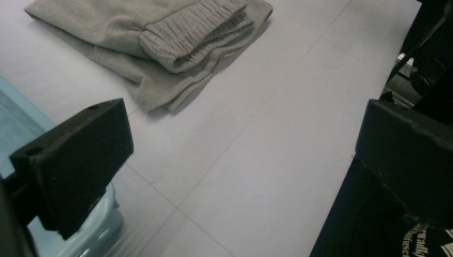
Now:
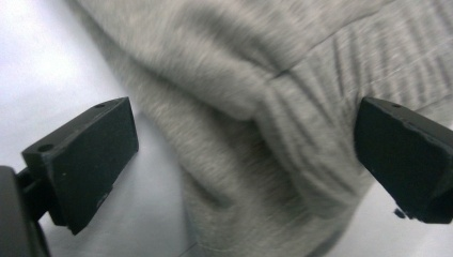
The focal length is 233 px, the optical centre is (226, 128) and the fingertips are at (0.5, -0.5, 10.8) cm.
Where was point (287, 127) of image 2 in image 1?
[148, 42]
